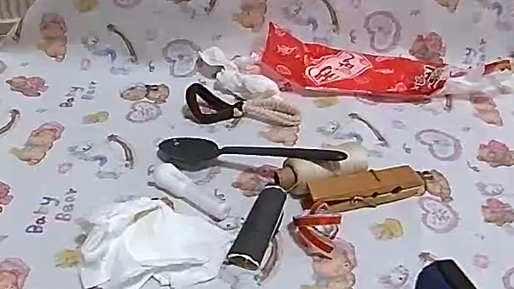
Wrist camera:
- relative to the black spoon at (186, 152), is the white tissue at (135, 242) down or up in the photo
- down
- Right or left: which way would the white tissue at (135, 242) need to move to be horizontally centred in the frame?
- right
